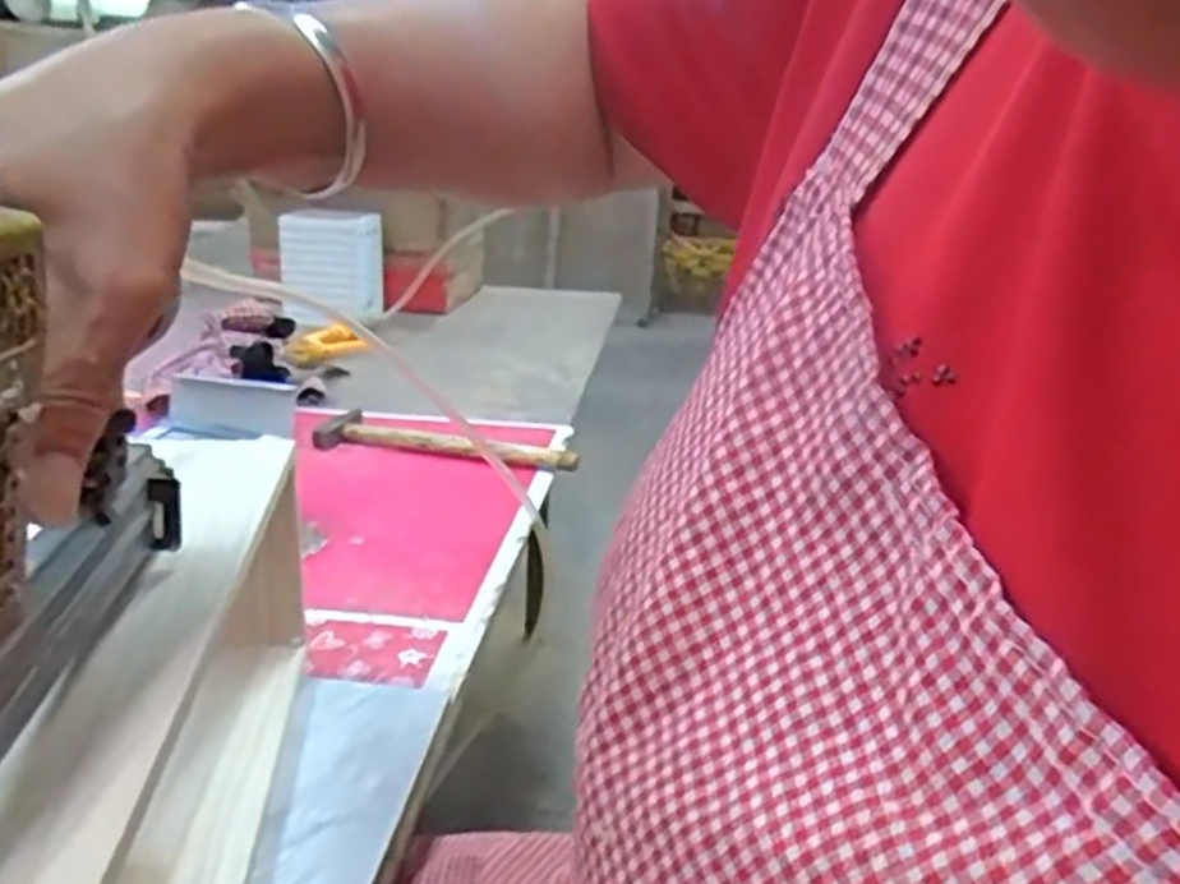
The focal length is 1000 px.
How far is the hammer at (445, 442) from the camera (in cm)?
91.9
